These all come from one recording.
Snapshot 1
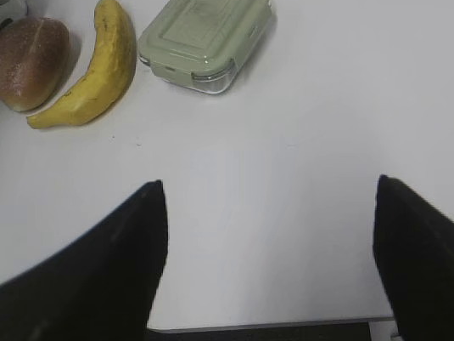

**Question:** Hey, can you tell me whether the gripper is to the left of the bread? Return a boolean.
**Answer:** False

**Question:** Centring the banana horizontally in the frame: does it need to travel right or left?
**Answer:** right

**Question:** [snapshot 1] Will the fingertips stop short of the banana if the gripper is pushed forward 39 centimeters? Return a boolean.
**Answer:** False

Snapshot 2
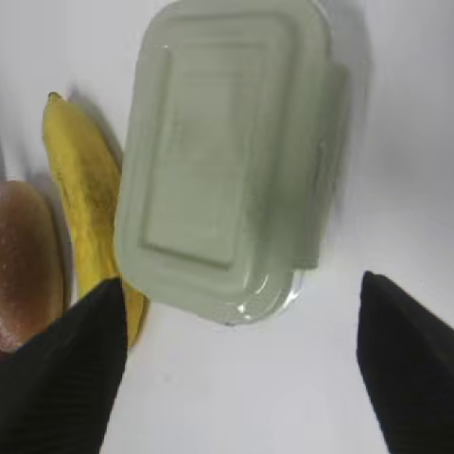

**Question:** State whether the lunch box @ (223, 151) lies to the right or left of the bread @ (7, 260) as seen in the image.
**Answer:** right

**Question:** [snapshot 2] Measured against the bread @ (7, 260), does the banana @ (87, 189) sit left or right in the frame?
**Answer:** right

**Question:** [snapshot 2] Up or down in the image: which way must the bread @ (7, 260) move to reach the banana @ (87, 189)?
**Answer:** up

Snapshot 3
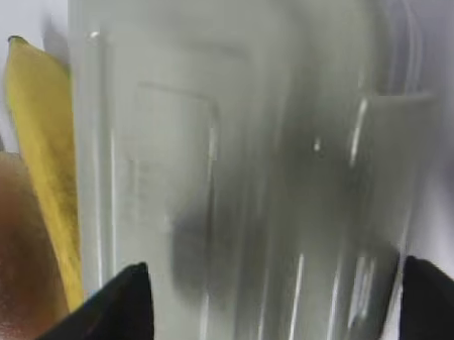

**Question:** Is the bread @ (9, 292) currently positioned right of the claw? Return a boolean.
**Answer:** False

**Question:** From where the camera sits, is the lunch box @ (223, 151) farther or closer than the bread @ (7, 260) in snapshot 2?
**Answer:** closer

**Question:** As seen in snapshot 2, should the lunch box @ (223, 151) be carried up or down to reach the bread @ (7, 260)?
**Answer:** down

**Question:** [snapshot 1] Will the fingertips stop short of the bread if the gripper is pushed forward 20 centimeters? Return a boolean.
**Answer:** True

